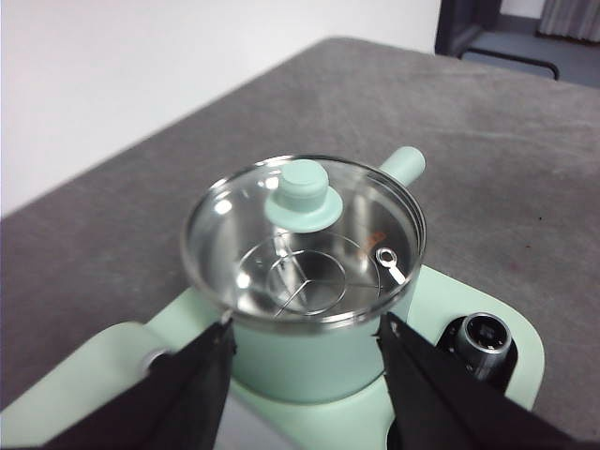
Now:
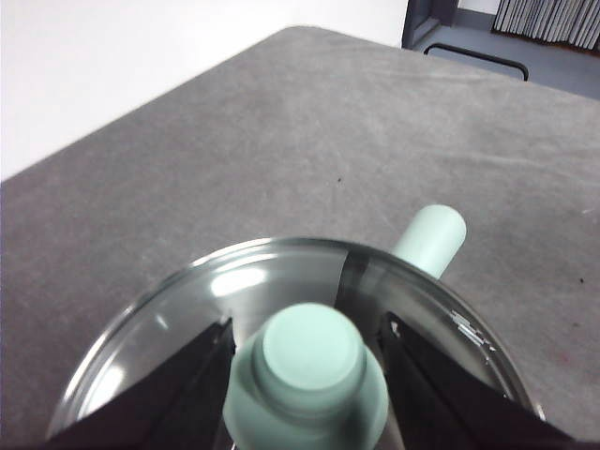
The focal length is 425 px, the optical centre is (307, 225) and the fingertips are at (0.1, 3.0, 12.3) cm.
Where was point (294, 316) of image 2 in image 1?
[297, 163]
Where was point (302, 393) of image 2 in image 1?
[296, 185]
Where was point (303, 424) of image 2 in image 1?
[297, 210]
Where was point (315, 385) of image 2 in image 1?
[302, 183]
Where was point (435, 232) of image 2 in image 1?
[404, 161]
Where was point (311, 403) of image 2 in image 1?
[300, 190]
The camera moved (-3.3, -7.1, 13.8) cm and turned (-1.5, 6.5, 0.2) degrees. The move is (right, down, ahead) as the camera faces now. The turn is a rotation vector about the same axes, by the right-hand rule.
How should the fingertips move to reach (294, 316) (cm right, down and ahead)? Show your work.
Same point in image 1: (297, 163)
Lens distortion: small
Without the rotation = (297, 163) rotated by (1.5, -6.5, -0.2) degrees = (248, 151)
Shift in y = 151 - 316 = -165 px
Pixels from centre = 151 - 225 = -74 px
Depth = (focal length · move down - pixels from centre · move ahead) / shift = (425 · (-7.1) - (-74) · 13.8) / (-165) = (-3017.5 - (-1021.2)) / (-165) = -1996.3 / (-165) = 12.1 cm
Right of the camera = (x - centre x) · depth / focal length = (294 - 307) · 12.1 / 425 = -0.4 cm
Down from the camera = (y - centre y) · depth / focal length = (316 - 225) · 12.1 / 425 = 2.6 cm
Offset = (right, down, depth) - fingertips = (-0.4, 2.6, 12.1) - (0.1, 3.0, 12.3) = (-0.5, -0.4, -0.2) cm
Is that point where the fingertips would close? yes
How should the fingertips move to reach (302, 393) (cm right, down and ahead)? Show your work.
Same point in image 1: (296, 185)
Lens distortion: small
Without the rotation = (296, 185) rotated by (1.5, -6.5, -0.2) degrees = (247, 173)
Shift in y = 173 - 393 = -220 px
Pixels from centre = 173 - 225 = -52 px
Depth = (focal length · move down - pixels from centre · move ahead) / shift = (425 · (-7.1) - (-52) · 13.8) / (-220) = (-3017.5 - (-717.6)) / (-220) = -2299.9 / (-220) = 10.5 cm
Right of the camera = (x - centre x) · depth / focal length = (302 - 307) · 10.5 / 425 = -0.1 cm
Down from the camera = (y - centre y) · depth / focal length = (393 - 225) · 10.5 / 425 = 4.2 cm
Offset = (right, down, depth) - fingertips = (-0.1, 4.2, 10.5) - (0.1, 3.0, 12.3) = (-0.2, 1.2, -1.8) cm
Is that point where the fingertips would close? yes
